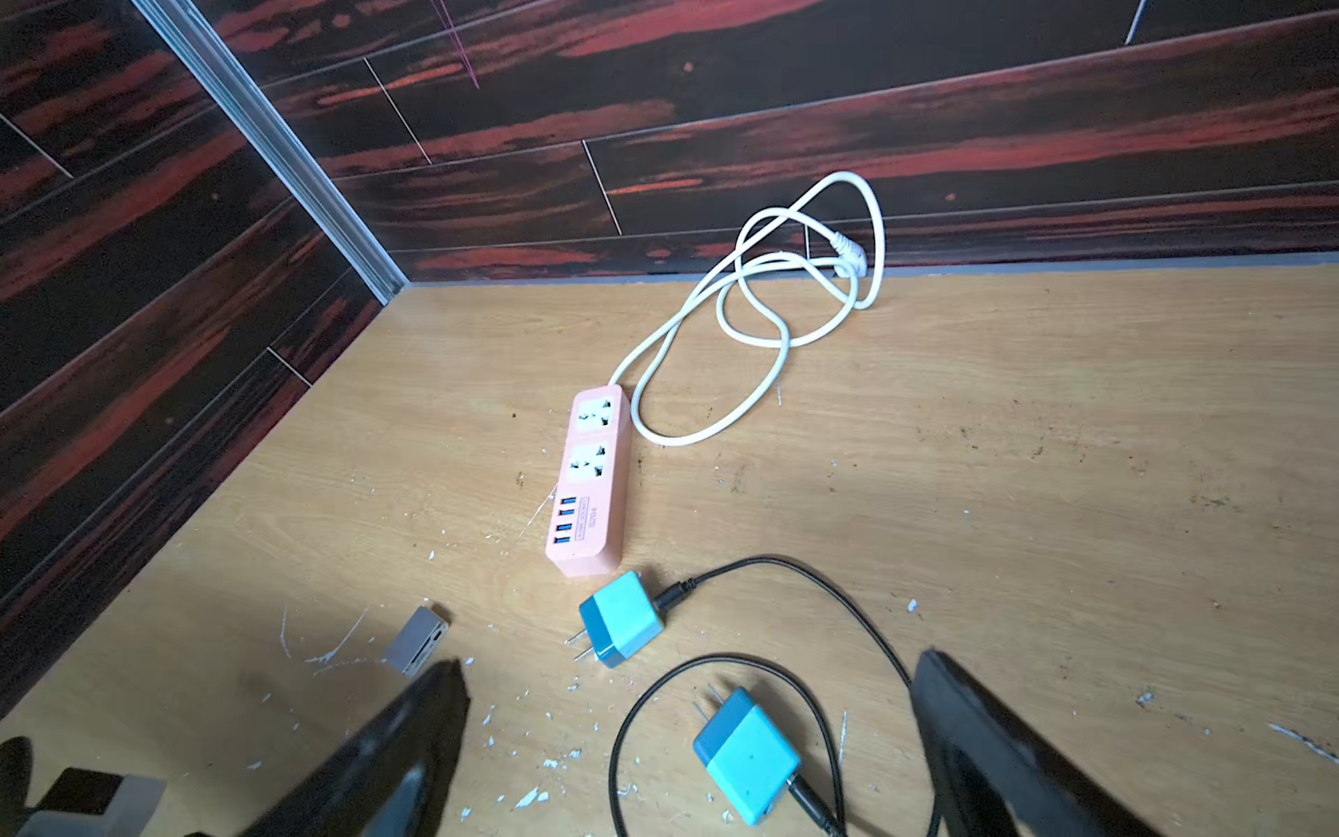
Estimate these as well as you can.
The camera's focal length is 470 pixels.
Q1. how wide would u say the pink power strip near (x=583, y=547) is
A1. ~5.5 centimetres

